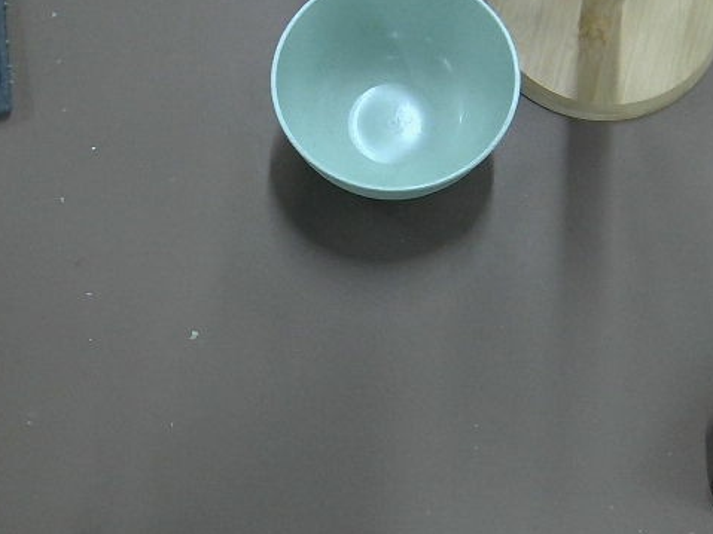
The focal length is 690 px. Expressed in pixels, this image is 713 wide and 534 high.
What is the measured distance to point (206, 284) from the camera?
40.7cm

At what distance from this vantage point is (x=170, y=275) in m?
0.41

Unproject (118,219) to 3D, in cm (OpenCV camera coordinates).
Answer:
(-14.6, -2.9, 42.0)

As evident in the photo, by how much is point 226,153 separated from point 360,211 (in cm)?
9.2

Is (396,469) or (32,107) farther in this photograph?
(32,107)

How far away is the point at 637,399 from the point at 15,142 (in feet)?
1.33

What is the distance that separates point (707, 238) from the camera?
0.41 metres

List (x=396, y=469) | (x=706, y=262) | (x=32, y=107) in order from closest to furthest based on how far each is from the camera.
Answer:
(x=396, y=469), (x=706, y=262), (x=32, y=107)

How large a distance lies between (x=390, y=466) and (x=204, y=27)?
30.1cm

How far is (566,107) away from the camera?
0.43 metres

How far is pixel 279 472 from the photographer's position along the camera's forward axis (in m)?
0.38

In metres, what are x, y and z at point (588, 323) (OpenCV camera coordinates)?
(0.133, 0.032, 0.395)

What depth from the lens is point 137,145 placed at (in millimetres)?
432

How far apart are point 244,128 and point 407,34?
0.11m

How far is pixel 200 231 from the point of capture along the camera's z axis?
16.39 inches

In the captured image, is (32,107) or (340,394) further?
(32,107)

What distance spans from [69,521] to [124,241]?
16.4cm

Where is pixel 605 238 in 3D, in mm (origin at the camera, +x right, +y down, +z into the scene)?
(146, -16, 409)

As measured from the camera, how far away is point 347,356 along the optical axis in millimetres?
393

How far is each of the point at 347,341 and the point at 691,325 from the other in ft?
0.64

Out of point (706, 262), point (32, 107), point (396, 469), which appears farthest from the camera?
point (32, 107)

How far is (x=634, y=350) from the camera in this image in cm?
39.0
